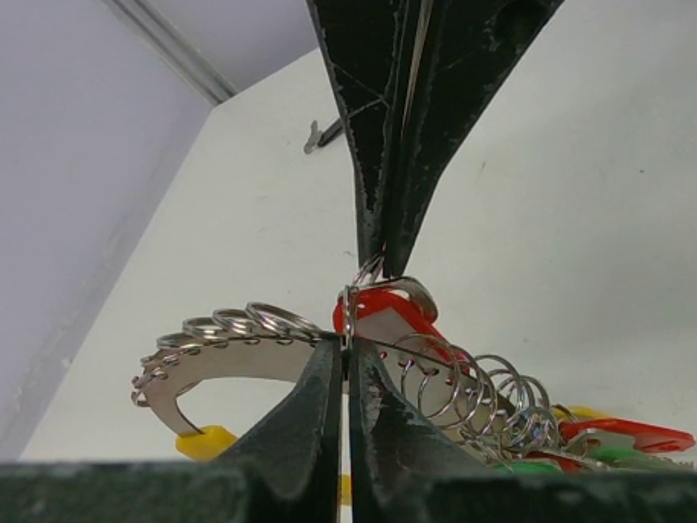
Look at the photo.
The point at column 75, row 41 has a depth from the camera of 75.4cm.
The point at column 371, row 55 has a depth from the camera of 10.0cm.
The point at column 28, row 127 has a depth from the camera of 68.9cm.
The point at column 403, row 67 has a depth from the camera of 10.2cm.
